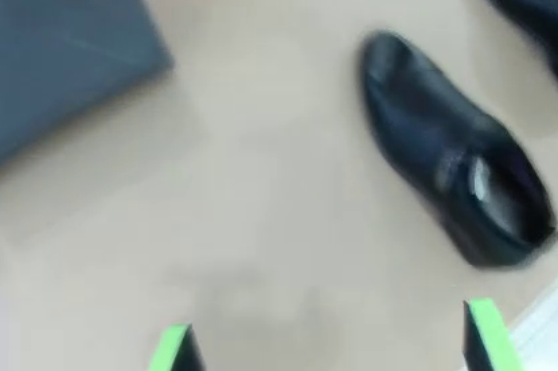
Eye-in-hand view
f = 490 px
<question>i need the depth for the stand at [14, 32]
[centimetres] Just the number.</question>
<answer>34.3</answer>
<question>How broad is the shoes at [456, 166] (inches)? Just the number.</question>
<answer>3.7</answer>
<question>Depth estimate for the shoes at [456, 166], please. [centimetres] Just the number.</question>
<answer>40.5</answer>
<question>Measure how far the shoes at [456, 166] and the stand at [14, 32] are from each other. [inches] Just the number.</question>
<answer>15.6</answer>
